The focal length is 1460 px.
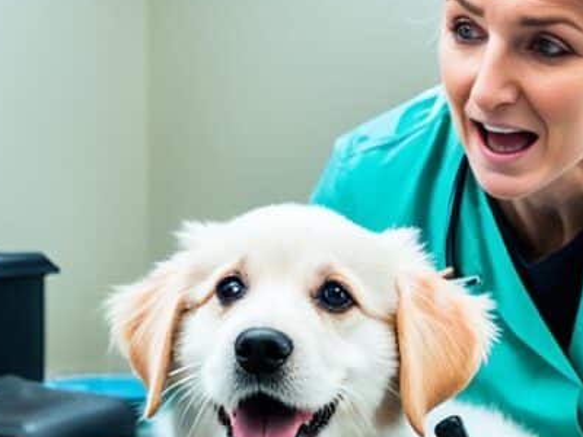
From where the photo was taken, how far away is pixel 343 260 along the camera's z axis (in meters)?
1.29

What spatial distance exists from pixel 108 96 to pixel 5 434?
1519 mm

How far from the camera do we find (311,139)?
344 cm

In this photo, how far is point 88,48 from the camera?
3449mm

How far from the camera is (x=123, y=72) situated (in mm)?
3578

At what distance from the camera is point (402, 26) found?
10.9 feet

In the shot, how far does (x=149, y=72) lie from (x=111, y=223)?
40cm

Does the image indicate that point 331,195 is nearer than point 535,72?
No

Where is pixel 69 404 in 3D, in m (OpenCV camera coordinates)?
(-0.33, 0.28, 2.23)

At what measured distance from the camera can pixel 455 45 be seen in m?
1.54

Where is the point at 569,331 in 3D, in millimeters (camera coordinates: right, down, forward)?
(309, 126, 1609)

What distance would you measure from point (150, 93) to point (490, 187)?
225 cm

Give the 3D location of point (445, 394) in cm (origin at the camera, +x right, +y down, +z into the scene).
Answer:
(14, 15, 128)

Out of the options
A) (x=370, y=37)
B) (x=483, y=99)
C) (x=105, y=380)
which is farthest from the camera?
(x=370, y=37)

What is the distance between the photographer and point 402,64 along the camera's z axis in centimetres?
332

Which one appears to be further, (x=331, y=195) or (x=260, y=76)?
(x=260, y=76)

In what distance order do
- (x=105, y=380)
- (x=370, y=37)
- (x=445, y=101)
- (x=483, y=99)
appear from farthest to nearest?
(x=370, y=37) → (x=105, y=380) → (x=445, y=101) → (x=483, y=99)

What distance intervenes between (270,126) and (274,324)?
7.61ft

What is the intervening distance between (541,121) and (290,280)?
367mm

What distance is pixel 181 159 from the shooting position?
11.9 ft

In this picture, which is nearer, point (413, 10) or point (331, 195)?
point (331, 195)

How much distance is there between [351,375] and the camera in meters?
1.24

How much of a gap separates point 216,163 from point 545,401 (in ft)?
6.89
